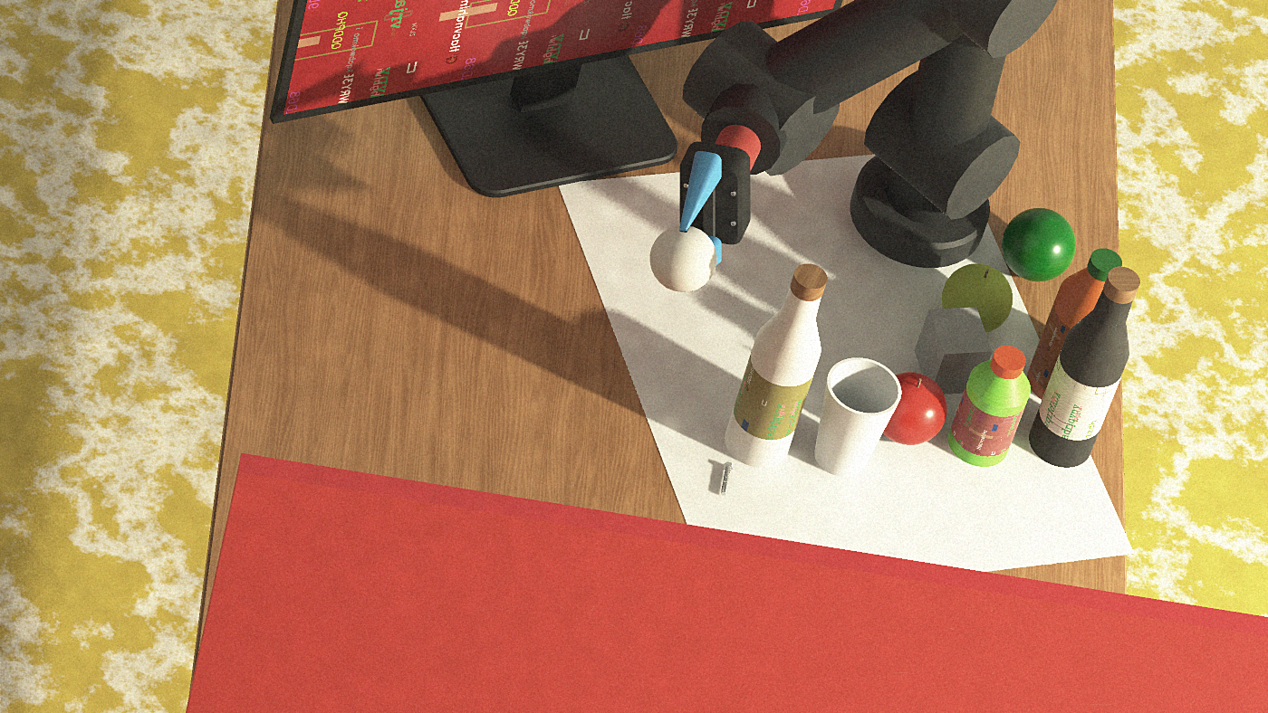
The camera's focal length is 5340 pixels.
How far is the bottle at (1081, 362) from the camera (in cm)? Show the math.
True size ≈ 5.8 cm
Endpoints: (1060, 354), (1120, 378)
Size in the image = sqrt((1120 - 1060)^2 + (378 - 354)^2) = 65 px
Depth = focal length * true size / size in the image = 5340 * 5.8 / 65 = 476.5 cm
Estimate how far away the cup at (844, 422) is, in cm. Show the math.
True size ≈ 11.0 cm
Endpoints: (821, 466), (877, 362)
Size in the image = sqrt((877 - 821)^2 + (466 - 362)^2) = 118 px
Depth = focal length * true size / size in the image = 5340 * 11.0 / 118 = 497.8 cm
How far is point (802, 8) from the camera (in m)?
5.155
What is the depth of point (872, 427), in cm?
483.2
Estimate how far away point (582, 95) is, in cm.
514.0
